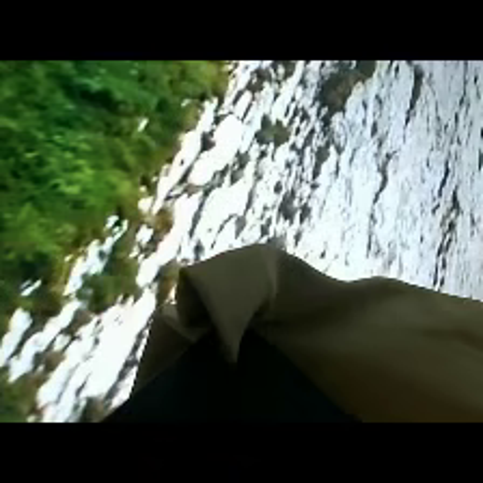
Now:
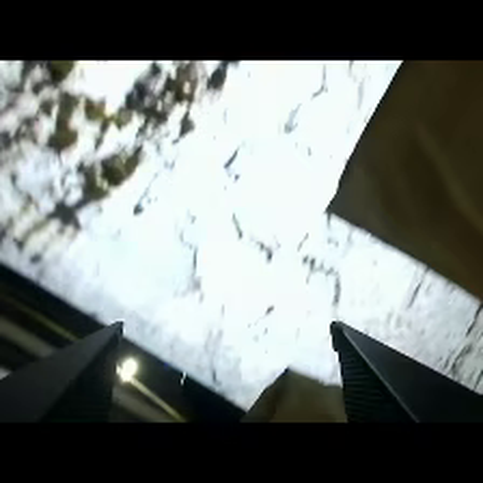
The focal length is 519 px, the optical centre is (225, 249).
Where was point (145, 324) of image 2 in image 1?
out of view
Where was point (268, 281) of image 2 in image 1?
out of view
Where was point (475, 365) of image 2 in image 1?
out of view
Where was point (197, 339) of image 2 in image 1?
out of view
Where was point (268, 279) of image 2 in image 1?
out of view
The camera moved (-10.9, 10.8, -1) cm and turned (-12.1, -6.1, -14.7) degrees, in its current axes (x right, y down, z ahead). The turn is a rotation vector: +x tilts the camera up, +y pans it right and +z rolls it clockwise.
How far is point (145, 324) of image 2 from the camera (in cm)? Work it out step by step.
Match in image 1: out of view, so can't triangulate
Depth by eye ~ 38.1 cm
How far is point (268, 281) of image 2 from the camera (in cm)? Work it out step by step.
Match in image 1: out of view, so can't triangulate
Depth by eye ~ 37.0 cm
